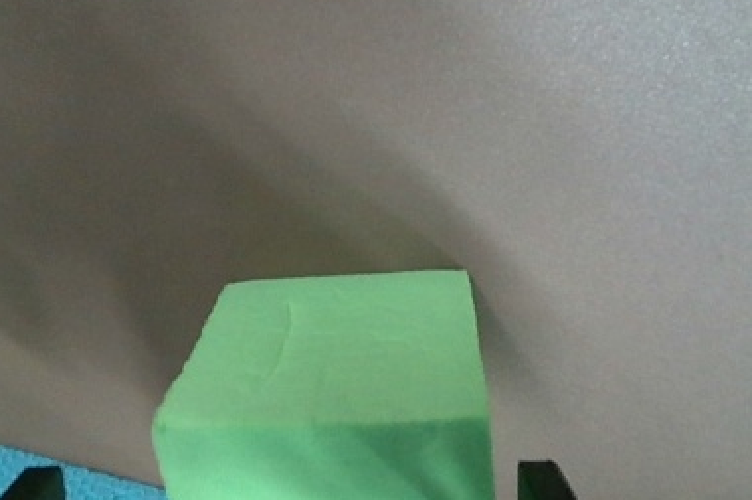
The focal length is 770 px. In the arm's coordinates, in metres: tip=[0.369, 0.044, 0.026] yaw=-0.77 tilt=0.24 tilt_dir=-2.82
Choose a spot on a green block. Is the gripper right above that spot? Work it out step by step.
Green block: at (325, 414)
Where the gripper would land: (294, 473)
Gap right in the picture ≈ 0.010 m
Gap up in the picture ≈ 0.035 m
Picture right, in the arm's axes = (cos(yaw), sin(yaw)) = (cos(-0.77), sin(-0.77)) = (0.718, -0.696)
Picture up, in the arm's axes = (-sin(yaw), cos(yaw)) = (0.696, 0.718)
Move = gap right × picture right + gap up × picture up = 0.010 × (0.718, -0.696) + 0.035 × (0.696, 0.718) = (0.032, 0.018) m
Goal = tip + move = (0.369, 0.044) + (0.032, 0.018) = (0.401, 0.062) m
Distance to move = √(0.032² + 0.018²) = 0.037 m
Lined up (within 0.02 m)? 0.037 ≥ 0.02, so no
